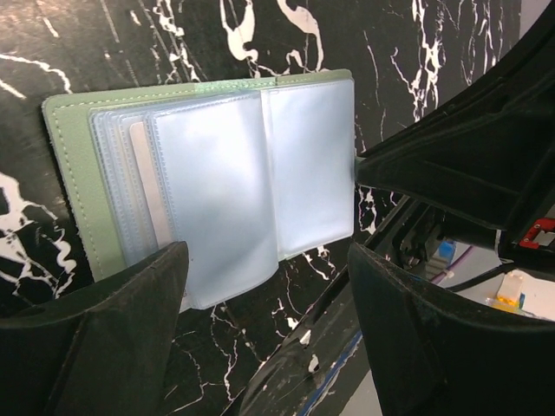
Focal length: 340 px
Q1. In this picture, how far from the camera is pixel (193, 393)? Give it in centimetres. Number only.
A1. 19

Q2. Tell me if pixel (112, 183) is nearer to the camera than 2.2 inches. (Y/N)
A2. N

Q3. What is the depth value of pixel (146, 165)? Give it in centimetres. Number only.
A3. 13

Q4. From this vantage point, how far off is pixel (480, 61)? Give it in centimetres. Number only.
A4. 37

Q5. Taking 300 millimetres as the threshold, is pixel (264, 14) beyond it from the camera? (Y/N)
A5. N

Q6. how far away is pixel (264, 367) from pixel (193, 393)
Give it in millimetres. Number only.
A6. 58

